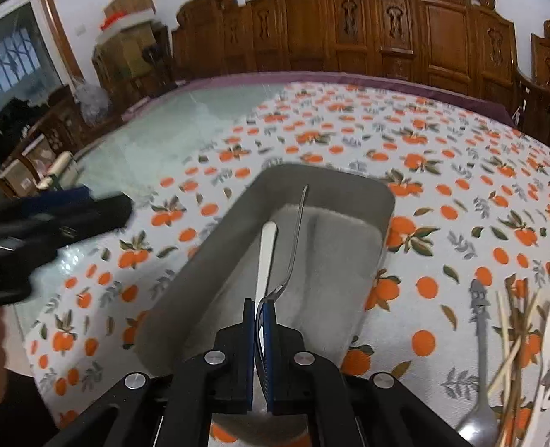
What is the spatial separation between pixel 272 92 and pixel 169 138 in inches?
10.92

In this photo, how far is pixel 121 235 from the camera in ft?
0.969

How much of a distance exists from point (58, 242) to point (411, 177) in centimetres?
33.4

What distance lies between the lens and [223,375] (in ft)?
0.228

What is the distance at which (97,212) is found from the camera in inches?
3.83

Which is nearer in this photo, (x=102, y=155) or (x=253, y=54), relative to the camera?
(x=102, y=155)

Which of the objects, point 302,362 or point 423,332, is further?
point 423,332

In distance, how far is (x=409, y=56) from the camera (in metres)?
0.847

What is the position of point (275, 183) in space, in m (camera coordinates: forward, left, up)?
(0.247, 0.000, 0.039)

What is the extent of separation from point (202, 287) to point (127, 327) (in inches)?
3.77

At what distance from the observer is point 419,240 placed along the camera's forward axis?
21.6 centimetres

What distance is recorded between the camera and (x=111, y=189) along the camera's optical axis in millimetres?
410

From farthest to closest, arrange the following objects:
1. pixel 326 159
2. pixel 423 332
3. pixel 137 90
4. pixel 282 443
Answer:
1. pixel 137 90
2. pixel 326 159
3. pixel 423 332
4. pixel 282 443

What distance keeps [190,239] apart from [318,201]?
0.141 metres

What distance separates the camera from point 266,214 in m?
0.257

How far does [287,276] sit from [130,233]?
22.1cm

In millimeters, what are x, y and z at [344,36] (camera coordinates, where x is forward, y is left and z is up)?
(956, -346, 910)

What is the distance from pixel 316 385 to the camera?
6.3 cm

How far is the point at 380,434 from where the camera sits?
0.045 meters

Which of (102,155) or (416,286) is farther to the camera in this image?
(102,155)

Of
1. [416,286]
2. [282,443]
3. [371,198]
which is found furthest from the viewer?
[371,198]

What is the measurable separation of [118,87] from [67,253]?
160.7 cm

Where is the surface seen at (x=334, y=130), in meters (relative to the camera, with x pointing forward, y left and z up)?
(0.384, -0.096, 0.149)
